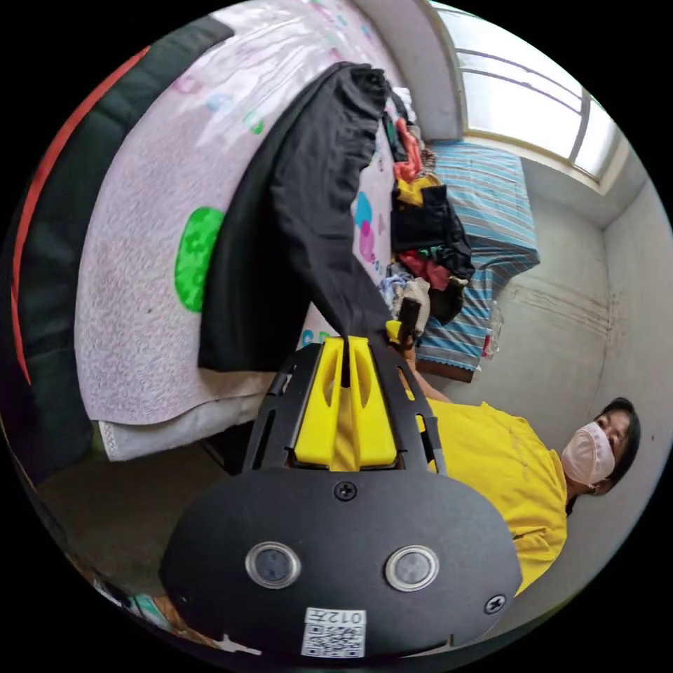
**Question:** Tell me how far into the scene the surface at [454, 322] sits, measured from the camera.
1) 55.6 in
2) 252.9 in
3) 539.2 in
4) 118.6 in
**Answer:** 1

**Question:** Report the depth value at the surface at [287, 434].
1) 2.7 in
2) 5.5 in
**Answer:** 1

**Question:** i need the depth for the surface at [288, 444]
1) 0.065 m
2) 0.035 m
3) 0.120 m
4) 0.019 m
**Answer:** 1

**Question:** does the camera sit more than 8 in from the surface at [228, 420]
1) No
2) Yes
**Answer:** 2

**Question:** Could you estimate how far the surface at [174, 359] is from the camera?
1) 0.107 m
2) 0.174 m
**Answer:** 2

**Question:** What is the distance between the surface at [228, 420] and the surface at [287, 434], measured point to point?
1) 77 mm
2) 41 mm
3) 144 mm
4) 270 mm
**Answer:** 4

